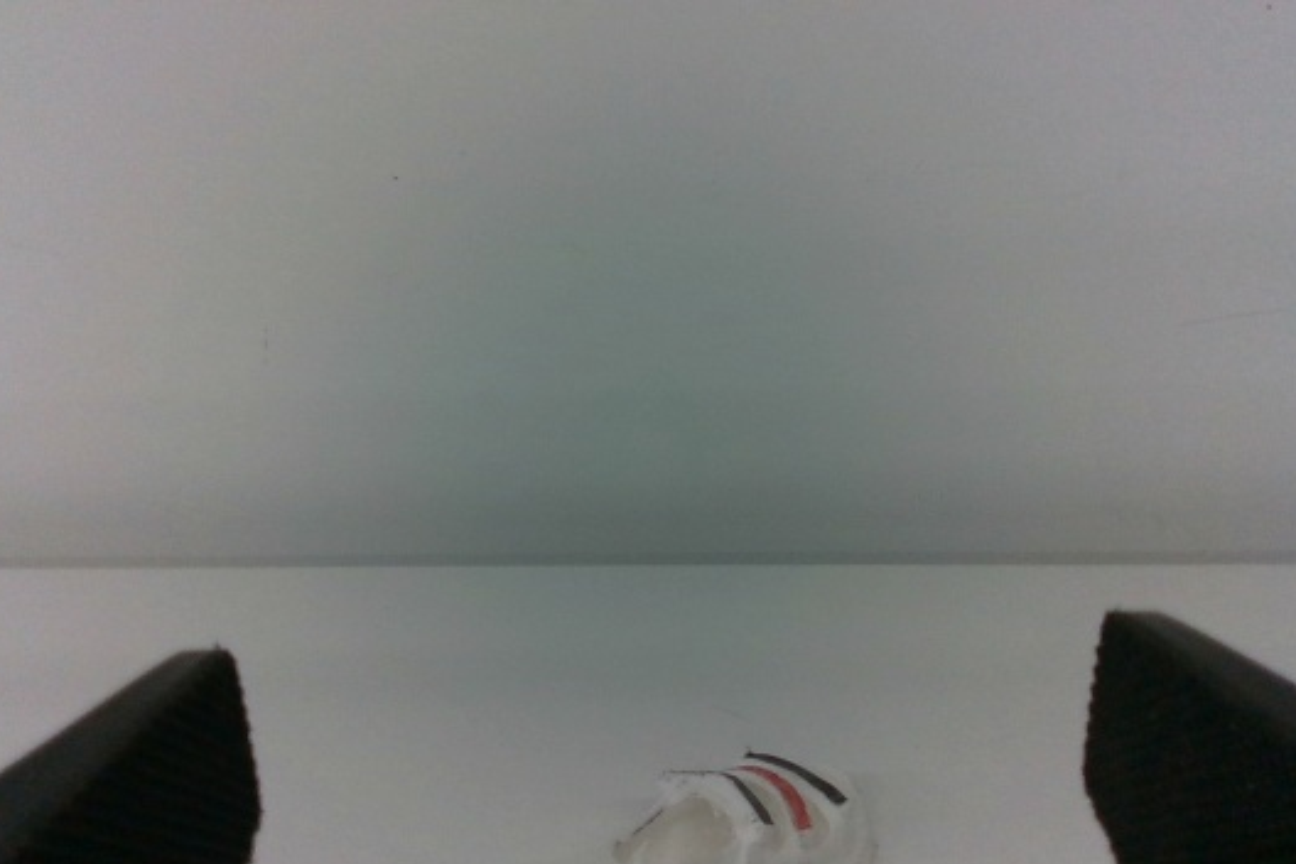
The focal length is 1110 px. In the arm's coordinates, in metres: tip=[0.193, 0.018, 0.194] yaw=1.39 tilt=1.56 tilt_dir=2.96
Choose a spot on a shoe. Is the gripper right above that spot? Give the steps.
Shoe: at (744, 811)
Spot straight below the gripper: below the picture
Offset right in the picture ≈ 0.039 m
Offset up in the picture ≈ 0.206 m
Picture right, in the arm's axes = (cos(yaw), sin(yaw)) = (cos(1.39), sin(1.39)) = (0.180, 0.984)
Picture up, in the arm's axes = (-sin(yaw), cos(yaw)) = (-0.984, 0.180)
Move = offset right * picture right + offset up * picture up = 0.039 * (0.180, 0.984) + 0.206 * (-0.984, 0.180) = (-0.196, 0.075) m
Target = tip + move = (0.193, 0.018) + (-0.196, 0.075) = (-0.003, 0.093) m
Distance to move = sqrt((-0.196)^2 + 0.075^2) = 0.210 m
Lined up (within 0.02 m)? 0.210 >= 0.02, so no
